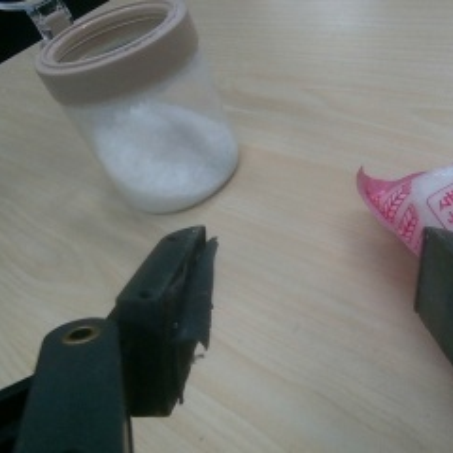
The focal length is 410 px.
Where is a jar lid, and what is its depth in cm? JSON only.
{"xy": [123, 48], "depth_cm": 17.8}
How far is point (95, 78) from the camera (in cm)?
17.9
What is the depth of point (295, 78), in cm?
32.1
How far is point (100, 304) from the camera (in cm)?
21.1
